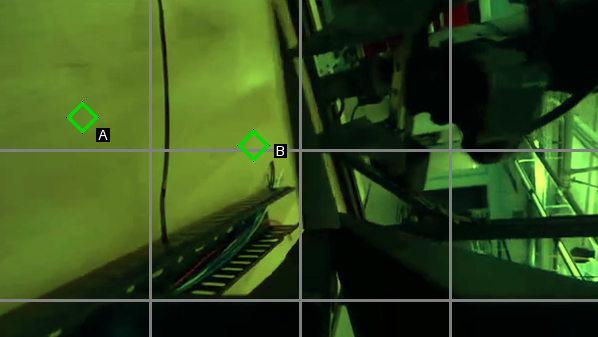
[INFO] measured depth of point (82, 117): 21.3cm
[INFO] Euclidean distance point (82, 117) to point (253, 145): 20.9cm
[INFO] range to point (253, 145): 40.3cm
